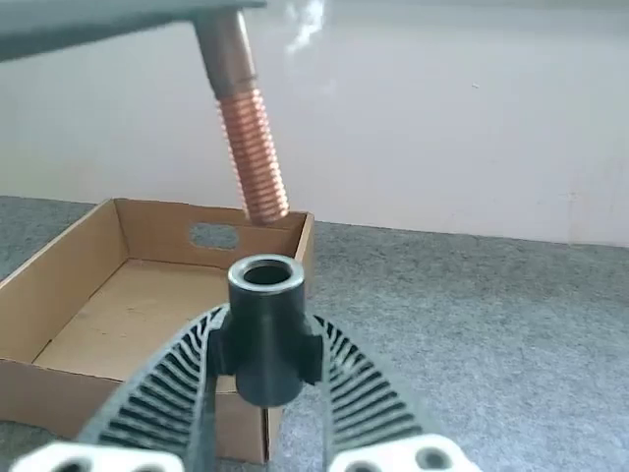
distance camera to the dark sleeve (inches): 4
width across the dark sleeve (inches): 1
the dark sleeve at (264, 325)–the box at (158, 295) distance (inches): 12
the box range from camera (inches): 15
